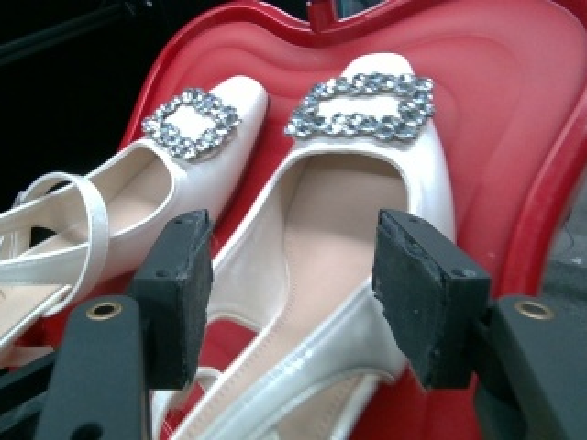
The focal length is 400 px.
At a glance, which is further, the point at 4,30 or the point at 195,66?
the point at 4,30

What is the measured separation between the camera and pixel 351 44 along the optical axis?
0.761ft

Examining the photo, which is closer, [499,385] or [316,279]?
[499,385]

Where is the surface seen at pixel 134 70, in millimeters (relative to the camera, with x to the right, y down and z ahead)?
(-485, -457, 1177)

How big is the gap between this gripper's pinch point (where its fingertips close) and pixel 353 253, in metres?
0.072

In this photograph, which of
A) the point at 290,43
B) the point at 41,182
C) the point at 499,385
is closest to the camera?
the point at 499,385

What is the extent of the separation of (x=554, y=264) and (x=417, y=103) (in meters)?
1.541

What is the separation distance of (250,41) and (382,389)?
232 mm

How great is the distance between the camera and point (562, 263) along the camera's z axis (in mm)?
1440

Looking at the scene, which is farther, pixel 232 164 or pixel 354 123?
pixel 232 164

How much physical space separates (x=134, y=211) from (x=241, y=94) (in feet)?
0.313

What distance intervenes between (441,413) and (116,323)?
122 millimetres

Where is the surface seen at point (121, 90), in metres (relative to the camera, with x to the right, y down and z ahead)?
(-0.517, -0.390, 1.158)

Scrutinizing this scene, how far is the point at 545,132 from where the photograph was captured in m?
0.167

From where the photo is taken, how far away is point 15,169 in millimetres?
961

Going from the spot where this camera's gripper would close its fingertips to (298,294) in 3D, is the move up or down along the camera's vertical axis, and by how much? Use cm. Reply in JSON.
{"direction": "down", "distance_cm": 2.5}

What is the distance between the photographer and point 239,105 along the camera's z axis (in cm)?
21.3

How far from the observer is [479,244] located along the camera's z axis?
162mm

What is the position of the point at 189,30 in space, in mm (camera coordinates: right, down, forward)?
(-81, -149, 305)

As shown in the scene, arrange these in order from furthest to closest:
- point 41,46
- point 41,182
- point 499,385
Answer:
point 41,46 → point 41,182 → point 499,385

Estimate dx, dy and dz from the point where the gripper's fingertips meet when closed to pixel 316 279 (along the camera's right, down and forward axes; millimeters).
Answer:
(10, 18, 69)

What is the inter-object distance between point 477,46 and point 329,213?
10.6 centimetres

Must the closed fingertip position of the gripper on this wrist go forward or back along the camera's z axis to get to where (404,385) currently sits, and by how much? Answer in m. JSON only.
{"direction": "forward", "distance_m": 0.039}

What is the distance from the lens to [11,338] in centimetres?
18.0

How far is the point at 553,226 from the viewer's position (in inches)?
6.19

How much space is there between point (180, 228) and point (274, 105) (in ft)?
0.544

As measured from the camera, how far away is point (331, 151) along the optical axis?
170 millimetres
